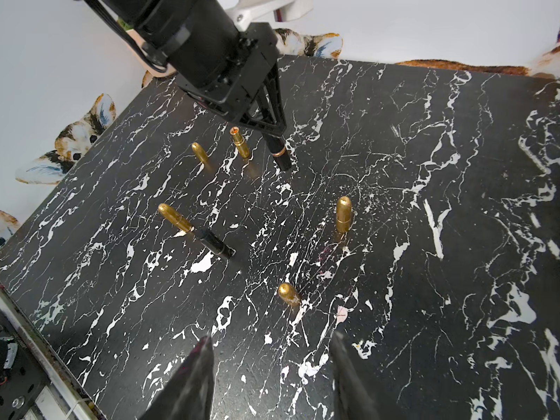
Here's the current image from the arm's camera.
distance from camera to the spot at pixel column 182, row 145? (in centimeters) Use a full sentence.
In camera coordinates, the spot at pixel column 182, row 145 has a depth of 50.6cm.
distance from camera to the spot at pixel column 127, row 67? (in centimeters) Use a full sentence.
In camera coordinates, the spot at pixel column 127, row 67 has a depth of 67.8cm.
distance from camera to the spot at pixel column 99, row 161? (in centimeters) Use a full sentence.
In camera coordinates, the spot at pixel column 99, row 161 has a depth of 54.8cm.
